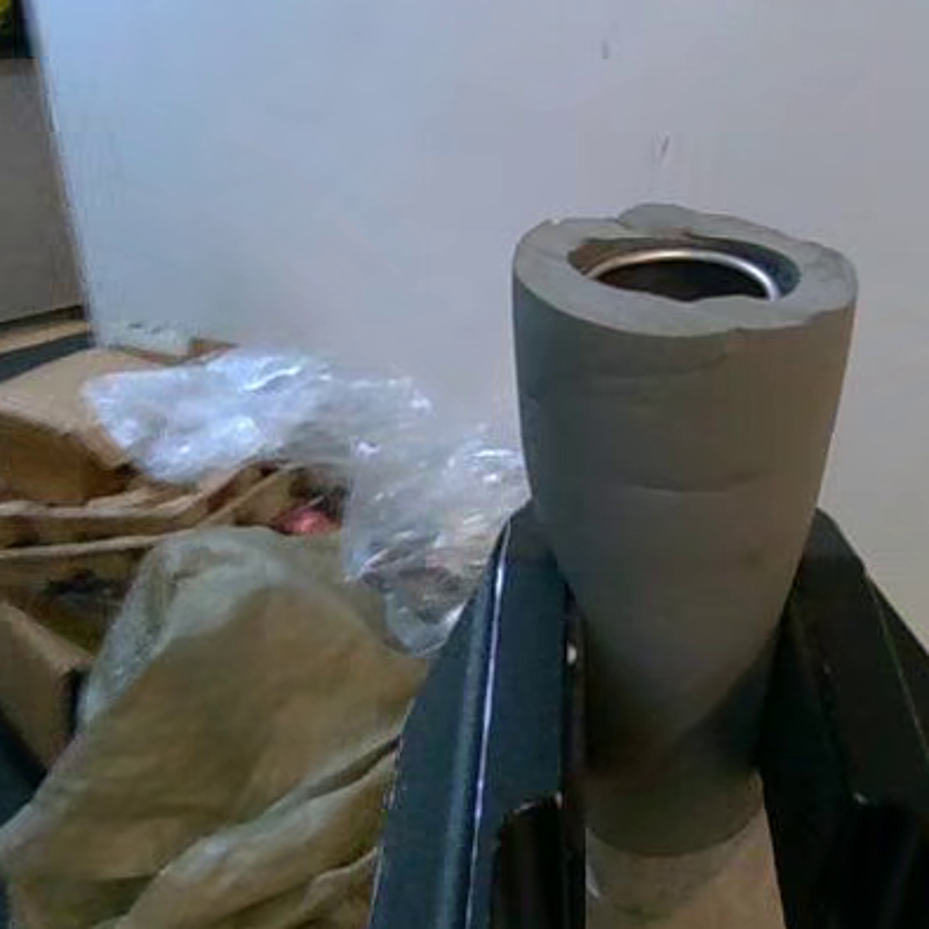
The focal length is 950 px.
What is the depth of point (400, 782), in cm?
6.9
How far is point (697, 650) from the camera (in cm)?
7.5
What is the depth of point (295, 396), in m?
1.172
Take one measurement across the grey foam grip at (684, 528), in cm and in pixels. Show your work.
Real size ≈ 6.0 cm
Opposite edges: (684, 210), (684, 850)
Size in pixels = 850 − 210 = 640 px
